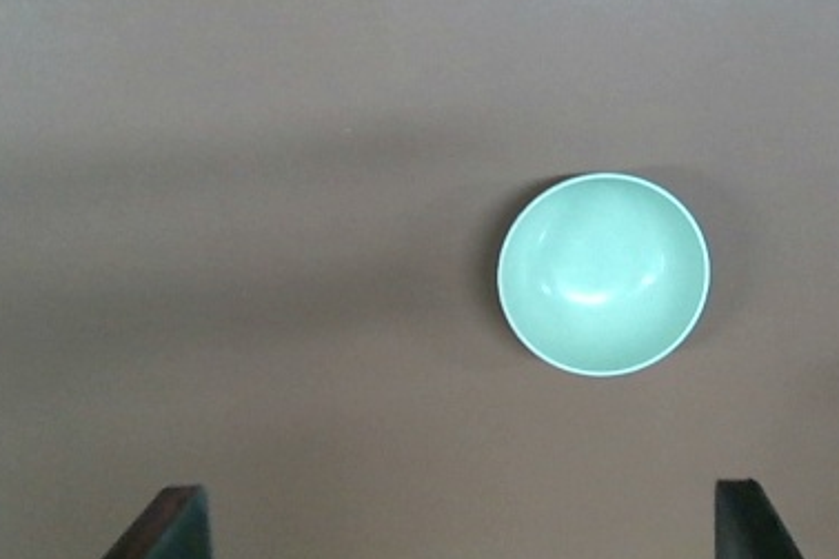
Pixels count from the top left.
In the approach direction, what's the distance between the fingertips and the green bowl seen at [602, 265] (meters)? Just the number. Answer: 0.429
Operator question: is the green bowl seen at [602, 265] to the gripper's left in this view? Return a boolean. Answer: False
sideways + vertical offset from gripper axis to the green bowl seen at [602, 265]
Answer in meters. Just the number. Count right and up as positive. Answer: 0.070, -0.049
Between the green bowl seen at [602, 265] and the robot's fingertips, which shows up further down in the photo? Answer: The robot's fingertips
